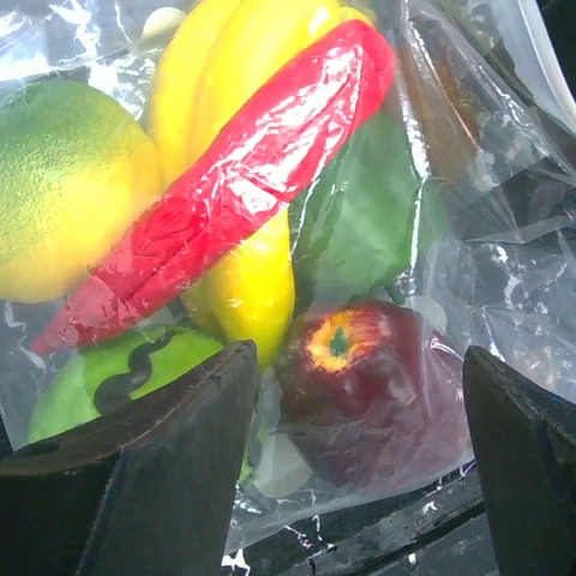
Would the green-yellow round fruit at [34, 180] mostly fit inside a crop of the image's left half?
Yes.
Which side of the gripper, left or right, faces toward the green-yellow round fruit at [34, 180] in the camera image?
Left.
